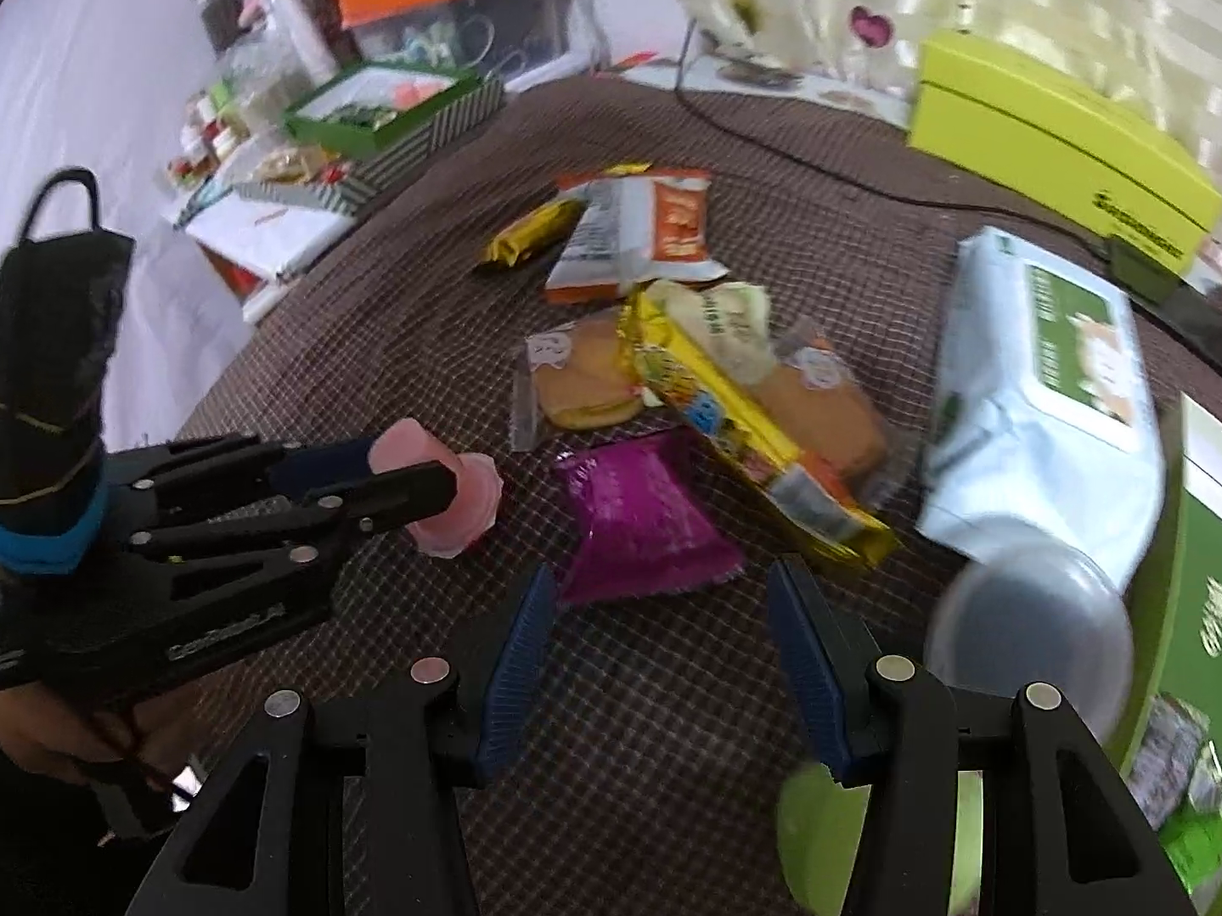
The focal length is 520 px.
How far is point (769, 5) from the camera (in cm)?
39.7
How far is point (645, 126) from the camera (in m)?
0.362
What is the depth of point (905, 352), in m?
0.231
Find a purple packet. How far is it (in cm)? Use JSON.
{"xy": [650, 538], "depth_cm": 16.9}
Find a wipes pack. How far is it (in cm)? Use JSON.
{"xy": [1041, 424], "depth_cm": 14.1}
